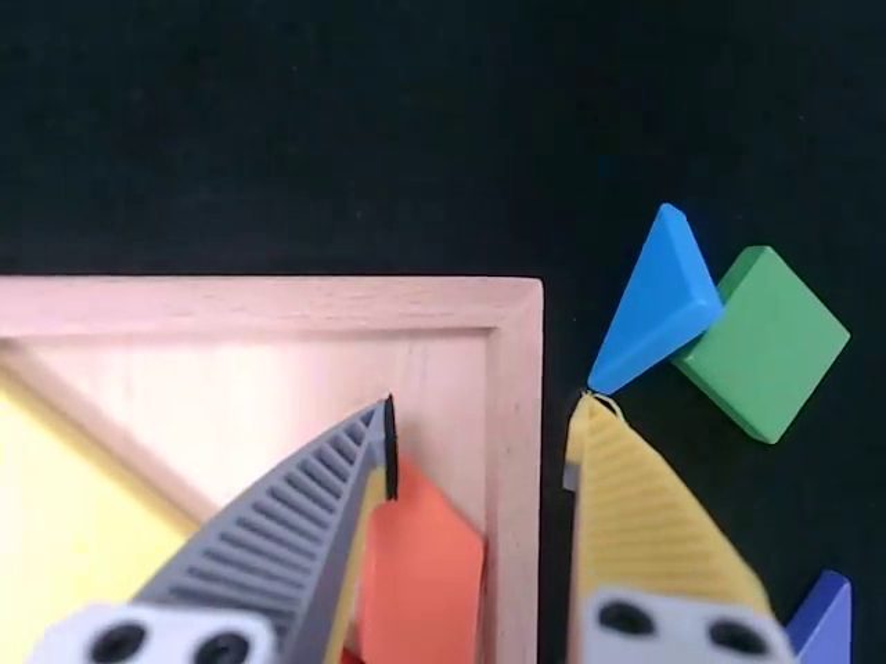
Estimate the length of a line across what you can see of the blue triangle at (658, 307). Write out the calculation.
True span ~ 2.0 cm
Edge pixels: (624, 294), (707, 328)
Span in the image = sqrt((707 - 624)**2 + (328 - 294)**2) = 90 px
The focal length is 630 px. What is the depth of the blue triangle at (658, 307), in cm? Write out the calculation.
Distance = focal length * true span / span in the image = 630 * 2.0 / 90 = 14.0 cm
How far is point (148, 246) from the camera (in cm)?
12.0
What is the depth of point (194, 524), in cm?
12.8
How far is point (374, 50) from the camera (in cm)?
12.6
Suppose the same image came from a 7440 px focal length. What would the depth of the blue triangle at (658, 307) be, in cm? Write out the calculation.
Distance = focal length * true span / span in the image = 7440 * 2.0 / 90 = 165.3 cm
